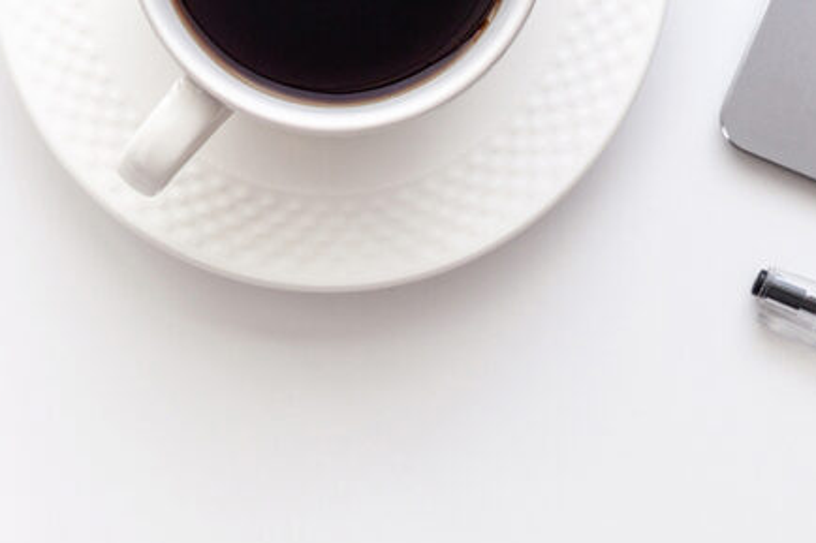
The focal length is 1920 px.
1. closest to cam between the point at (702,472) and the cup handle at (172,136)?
the cup handle at (172,136)
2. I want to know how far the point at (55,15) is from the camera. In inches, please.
roughly 16.4 in
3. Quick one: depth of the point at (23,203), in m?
roughly 0.443 m
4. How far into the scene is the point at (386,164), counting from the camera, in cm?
roughly 42.1 cm
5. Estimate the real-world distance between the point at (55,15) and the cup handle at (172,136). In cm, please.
roughly 6.0 cm
